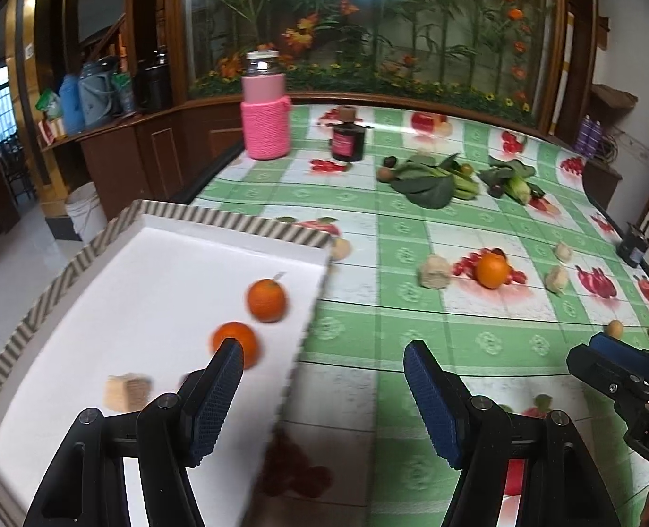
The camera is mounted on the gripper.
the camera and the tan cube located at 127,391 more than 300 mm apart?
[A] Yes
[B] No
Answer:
B
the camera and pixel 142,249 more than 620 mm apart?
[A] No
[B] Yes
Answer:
A
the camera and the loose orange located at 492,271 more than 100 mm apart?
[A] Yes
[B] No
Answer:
A
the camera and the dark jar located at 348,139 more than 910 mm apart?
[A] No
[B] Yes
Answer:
A
